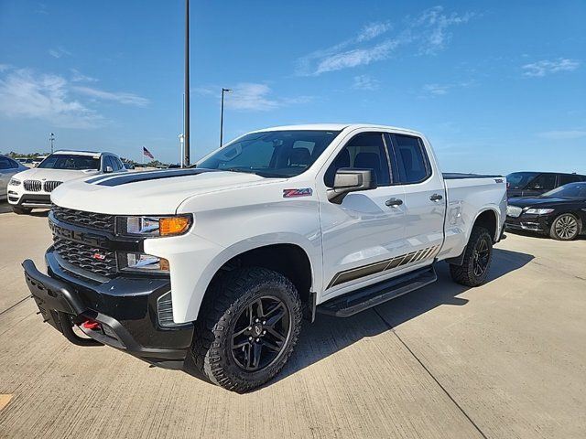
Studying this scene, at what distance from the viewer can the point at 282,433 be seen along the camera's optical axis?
245 centimetres

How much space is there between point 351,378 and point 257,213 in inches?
55.5

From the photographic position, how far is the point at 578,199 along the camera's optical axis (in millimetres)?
9977

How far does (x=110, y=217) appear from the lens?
2438 millimetres

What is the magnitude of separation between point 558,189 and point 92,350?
11.6 meters

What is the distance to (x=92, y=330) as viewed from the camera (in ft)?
8.52

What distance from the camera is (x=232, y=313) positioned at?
2637 millimetres

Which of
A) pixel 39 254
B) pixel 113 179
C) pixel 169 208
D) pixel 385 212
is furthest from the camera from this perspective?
pixel 39 254

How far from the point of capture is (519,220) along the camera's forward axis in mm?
10070

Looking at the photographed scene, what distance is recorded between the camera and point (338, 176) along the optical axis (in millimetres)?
3084

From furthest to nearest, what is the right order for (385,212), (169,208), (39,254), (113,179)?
(39,254) > (385,212) > (113,179) > (169,208)

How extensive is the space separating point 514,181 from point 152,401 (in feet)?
46.6

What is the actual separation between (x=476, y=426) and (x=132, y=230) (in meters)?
2.36

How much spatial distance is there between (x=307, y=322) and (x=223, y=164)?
1728mm

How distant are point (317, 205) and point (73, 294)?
1.68 meters

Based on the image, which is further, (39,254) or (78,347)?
(39,254)

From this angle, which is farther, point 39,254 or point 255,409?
point 39,254

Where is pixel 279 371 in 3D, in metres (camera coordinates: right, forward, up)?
(-0.10, 3.04, -1.10)

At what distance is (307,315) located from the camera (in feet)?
13.4

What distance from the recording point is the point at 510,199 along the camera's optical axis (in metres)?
10.6

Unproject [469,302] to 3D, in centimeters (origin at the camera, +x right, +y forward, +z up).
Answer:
(205, 491, -97)

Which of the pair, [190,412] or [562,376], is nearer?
[190,412]

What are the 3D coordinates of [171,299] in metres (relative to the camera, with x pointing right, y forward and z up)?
(-0.68, 2.36, -0.45)
